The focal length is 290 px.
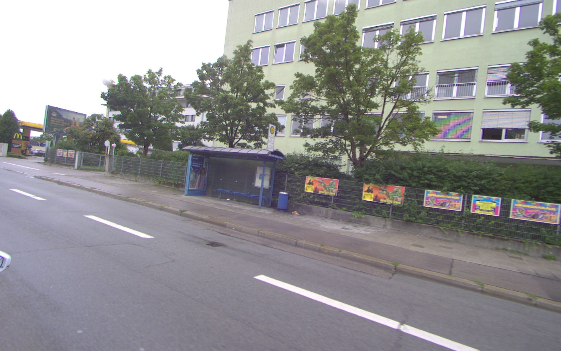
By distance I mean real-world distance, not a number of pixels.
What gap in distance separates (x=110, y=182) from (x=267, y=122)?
36.3ft

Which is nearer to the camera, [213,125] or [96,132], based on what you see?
[213,125]

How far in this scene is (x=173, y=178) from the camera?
18963 mm

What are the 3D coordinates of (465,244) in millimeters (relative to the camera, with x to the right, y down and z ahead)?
(6257, 2011, 9816)

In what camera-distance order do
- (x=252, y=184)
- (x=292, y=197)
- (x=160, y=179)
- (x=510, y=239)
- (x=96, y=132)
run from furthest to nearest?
(x=96, y=132)
(x=160, y=179)
(x=252, y=184)
(x=292, y=197)
(x=510, y=239)

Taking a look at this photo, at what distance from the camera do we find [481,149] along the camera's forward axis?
18.1m

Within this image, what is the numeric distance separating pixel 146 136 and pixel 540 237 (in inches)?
844

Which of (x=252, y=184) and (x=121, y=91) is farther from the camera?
(x=121, y=91)

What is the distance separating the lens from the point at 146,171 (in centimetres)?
2078

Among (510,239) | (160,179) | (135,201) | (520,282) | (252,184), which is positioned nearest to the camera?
(520,282)

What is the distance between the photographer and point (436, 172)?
35.3 ft

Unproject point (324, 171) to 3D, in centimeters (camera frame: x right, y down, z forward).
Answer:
(199, -53, 1344)

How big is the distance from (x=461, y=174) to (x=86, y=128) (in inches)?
1393

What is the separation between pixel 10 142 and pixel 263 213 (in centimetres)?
4660

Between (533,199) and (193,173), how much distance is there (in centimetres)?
1447

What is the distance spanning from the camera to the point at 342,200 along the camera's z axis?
13.0 meters

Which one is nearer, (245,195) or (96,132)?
(245,195)

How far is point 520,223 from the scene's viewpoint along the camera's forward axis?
9542mm

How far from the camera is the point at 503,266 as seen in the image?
7291 millimetres

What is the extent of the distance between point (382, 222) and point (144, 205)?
9.70 m

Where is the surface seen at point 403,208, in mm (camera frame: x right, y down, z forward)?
(4815, 976, 11444)

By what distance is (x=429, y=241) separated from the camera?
975cm

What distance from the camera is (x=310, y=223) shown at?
11196 millimetres
